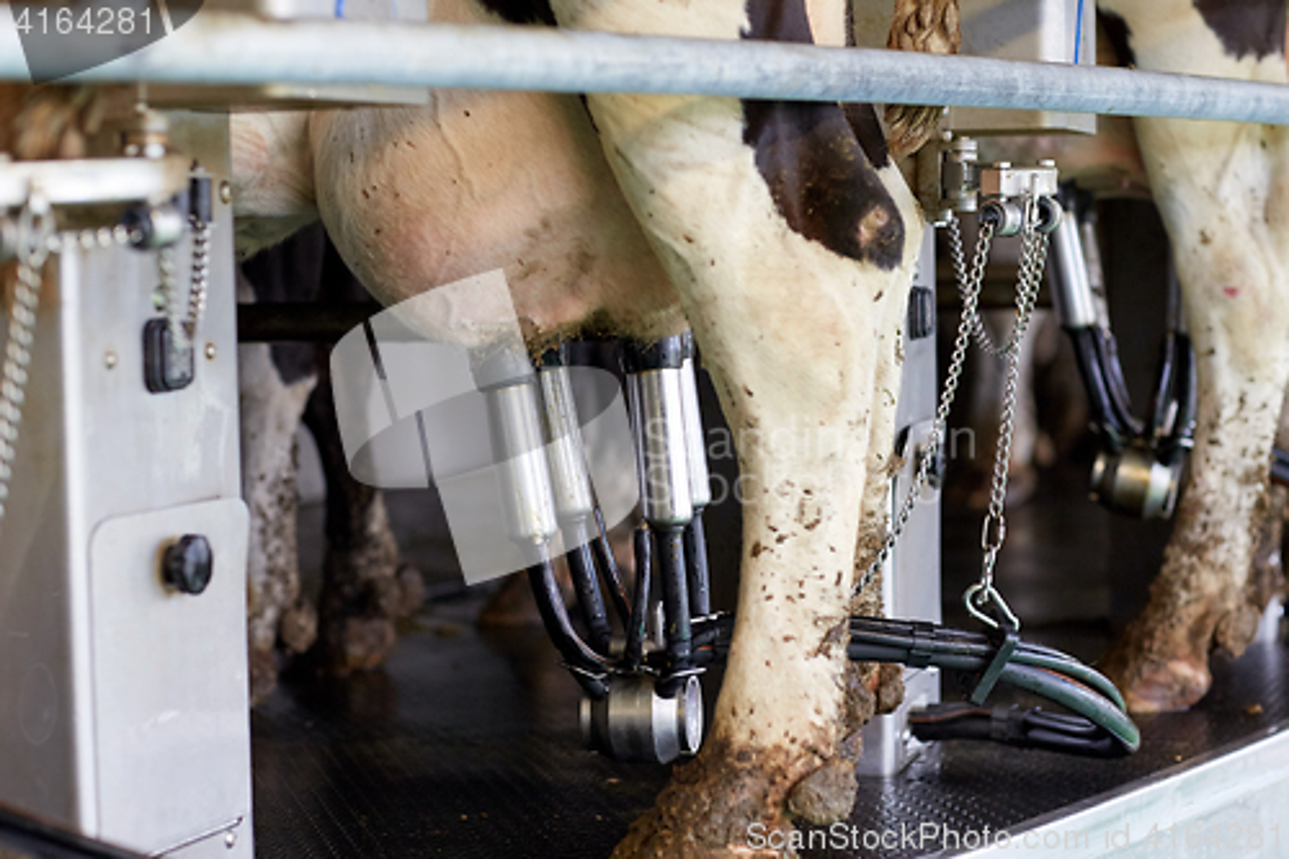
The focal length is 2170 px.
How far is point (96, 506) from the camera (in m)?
1.453
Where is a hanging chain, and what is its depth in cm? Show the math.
Pixel: (949, 390)
Edge pixels: (965, 602), (1027, 194)
Size in pixels = √((1027 − 965)² + (602 − 194)²) = 413 px
Physical size ≈ 36.0 cm
Depth = focal length × physical size / size in pixels = 2170 × 36.0 / 413 = 189.2 cm
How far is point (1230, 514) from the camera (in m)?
2.446
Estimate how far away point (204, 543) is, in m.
1.510
